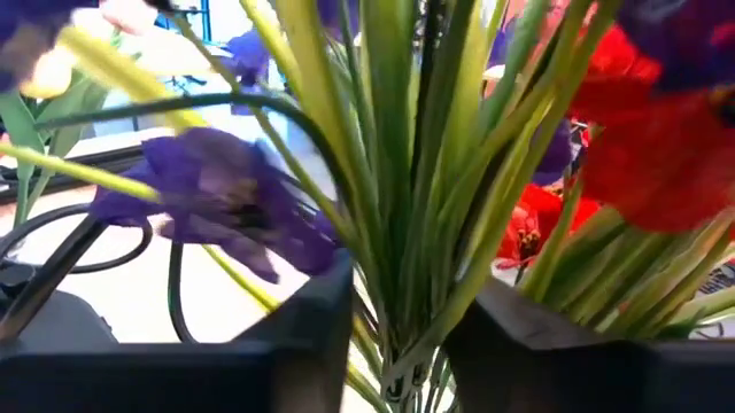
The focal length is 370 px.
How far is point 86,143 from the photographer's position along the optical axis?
0.68 metres

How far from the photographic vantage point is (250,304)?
41.0 centimetres

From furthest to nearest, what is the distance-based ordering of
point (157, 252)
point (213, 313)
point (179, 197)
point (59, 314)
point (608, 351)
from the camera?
point (157, 252), point (213, 313), point (59, 314), point (179, 197), point (608, 351)

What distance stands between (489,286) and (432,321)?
18mm

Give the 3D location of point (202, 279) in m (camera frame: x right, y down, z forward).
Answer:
(-0.189, 0.089, 0.433)

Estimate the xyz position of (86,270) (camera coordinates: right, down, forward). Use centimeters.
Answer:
(-31.4, 7.6, 41.7)

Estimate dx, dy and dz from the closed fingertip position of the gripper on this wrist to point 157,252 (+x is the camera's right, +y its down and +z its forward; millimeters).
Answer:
(-269, 44, 353)

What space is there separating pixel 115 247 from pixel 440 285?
49.5 centimetres

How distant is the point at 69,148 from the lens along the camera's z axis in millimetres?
272

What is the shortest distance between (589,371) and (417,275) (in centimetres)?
4.7

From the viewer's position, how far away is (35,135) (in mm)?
244

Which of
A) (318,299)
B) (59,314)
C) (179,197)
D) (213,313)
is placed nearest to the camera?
(318,299)

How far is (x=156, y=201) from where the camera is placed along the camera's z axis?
9.7 centimetres

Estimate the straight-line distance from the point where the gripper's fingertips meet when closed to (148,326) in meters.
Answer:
0.36

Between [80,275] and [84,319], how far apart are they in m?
0.31

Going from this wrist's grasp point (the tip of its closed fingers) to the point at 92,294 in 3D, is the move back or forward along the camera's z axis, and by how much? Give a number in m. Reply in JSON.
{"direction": "forward", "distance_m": 0.283}

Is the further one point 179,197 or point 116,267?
point 116,267

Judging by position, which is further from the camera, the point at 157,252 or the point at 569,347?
the point at 157,252

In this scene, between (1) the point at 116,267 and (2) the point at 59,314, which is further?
(1) the point at 116,267

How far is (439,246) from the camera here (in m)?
0.09

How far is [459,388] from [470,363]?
1.1 centimetres

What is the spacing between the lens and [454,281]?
87 mm

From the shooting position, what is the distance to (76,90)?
244mm

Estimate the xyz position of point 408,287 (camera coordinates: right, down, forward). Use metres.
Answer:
(0.010, 0.020, 0.090)

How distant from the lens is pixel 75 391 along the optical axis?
0.04 meters

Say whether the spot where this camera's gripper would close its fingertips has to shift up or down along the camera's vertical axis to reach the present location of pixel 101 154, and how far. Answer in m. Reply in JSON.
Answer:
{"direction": "up", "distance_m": 0.101}

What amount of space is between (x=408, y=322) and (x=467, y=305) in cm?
1.9
